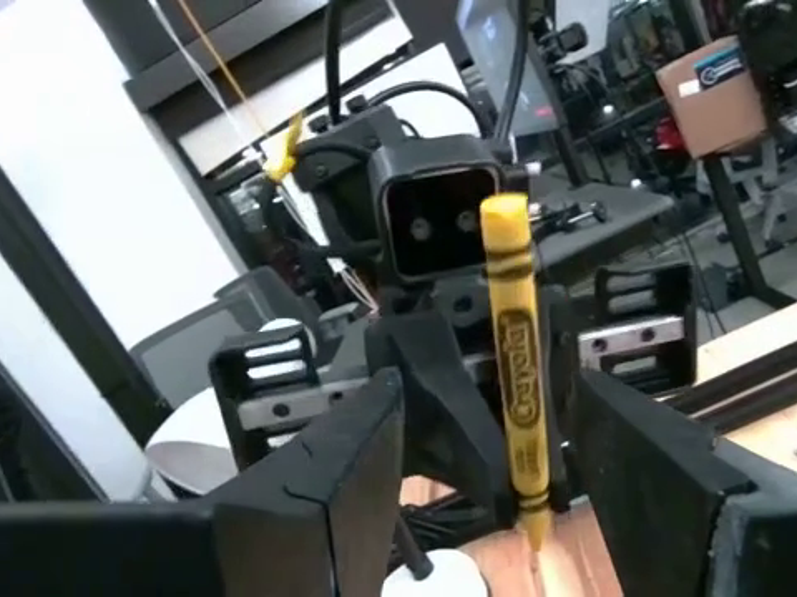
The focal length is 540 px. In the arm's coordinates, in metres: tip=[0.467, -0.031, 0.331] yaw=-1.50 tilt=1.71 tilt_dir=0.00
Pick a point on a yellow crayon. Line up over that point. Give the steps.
Yellow crayon: at (503, 213)
Spot straight below the gripper: (497, 388)
Offset right in the image ≈ 0.015 m
Offset up in the image ≈ -0.003 m
Image right, in the arm's axes = (cos(yaw), sin(yaw)) = (cos(-1.50), sin(-1.50)) = (0.071, -0.997)
Image up, in the arm's axes = (-sin(yaw), cos(yaw)) = (0.997, 0.071)
Move = offset right * image right + offset up * image up = 0.015 * (0.071, -0.997) + (-0.003) * (0.997, 0.071) = (-0.002, -0.015) m
New position = tip + move = (0.467, -0.031) + (-0.002, -0.015) = (0.465, -0.046) m
Length of the move = sqrt((-0.002)^2 + (-0.015)^2) = 0.015 m
Lined up already (within 0.02 m)? 0.015 < 0.02, so yes
